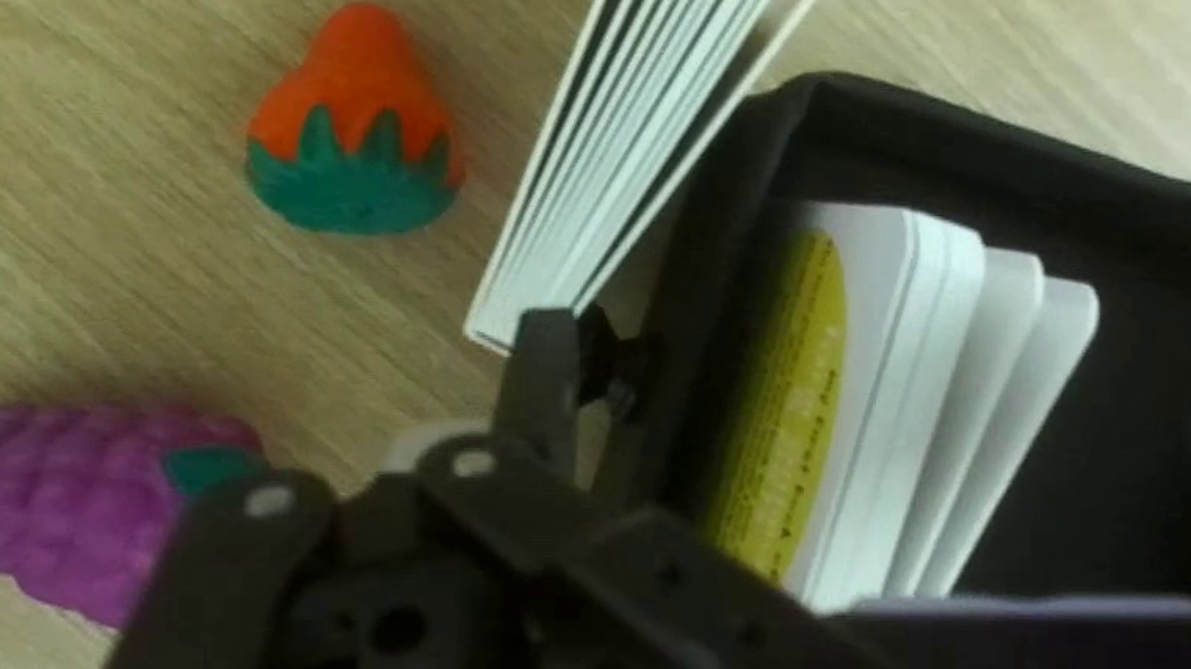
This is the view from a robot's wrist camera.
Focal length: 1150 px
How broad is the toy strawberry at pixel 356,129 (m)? 0.041 metres
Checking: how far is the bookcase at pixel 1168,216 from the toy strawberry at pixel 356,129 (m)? 0.166 metres
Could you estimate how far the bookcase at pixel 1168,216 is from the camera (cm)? 24.0 centimetres
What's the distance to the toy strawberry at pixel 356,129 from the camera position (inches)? 8.7 inches
